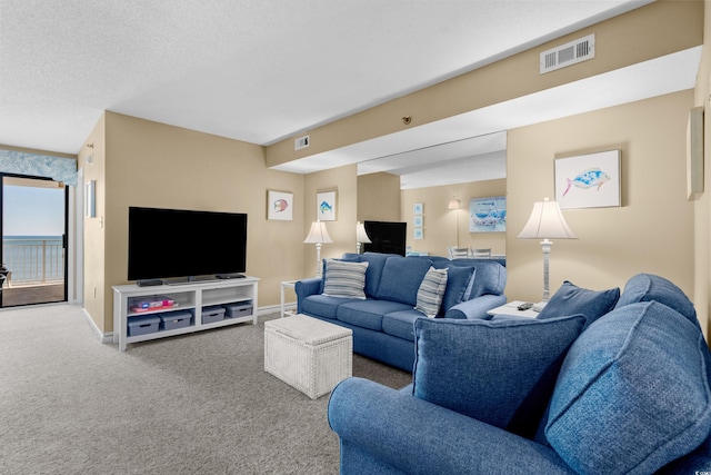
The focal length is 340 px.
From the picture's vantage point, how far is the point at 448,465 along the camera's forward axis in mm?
863

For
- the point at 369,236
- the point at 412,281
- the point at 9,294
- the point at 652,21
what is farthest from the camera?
the point at 9,294

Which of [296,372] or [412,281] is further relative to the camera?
[412,281]

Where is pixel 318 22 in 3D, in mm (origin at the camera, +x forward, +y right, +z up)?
(2268, -245, 1410)

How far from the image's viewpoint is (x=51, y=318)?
15.9 feet

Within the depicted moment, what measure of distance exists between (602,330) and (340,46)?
96.2 inches

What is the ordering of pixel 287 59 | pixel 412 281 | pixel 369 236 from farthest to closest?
1. pixel 369 236
2. pixel 412 281
3. pixel 287 59

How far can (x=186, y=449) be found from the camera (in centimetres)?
193

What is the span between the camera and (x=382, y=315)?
311 centimetres

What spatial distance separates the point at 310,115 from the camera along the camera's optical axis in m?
3.97

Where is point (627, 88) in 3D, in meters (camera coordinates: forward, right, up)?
(2.39, 1.88, 1.03)

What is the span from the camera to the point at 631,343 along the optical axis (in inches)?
28.4

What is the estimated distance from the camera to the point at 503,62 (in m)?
2.66

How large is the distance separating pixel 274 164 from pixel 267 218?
2.72 feet

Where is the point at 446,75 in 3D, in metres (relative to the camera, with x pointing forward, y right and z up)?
(2.95, 0.77, 1.39)

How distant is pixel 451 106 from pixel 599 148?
1.22 m

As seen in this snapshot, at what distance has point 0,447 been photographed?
195cm

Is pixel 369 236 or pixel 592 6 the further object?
pixel 369 236

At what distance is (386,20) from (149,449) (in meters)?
2.93

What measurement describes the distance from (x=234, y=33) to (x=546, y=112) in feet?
8.13

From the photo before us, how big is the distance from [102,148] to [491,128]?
419 cm

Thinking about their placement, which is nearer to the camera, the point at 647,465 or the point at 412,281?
the point at 647,465

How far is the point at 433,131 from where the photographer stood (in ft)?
11.2
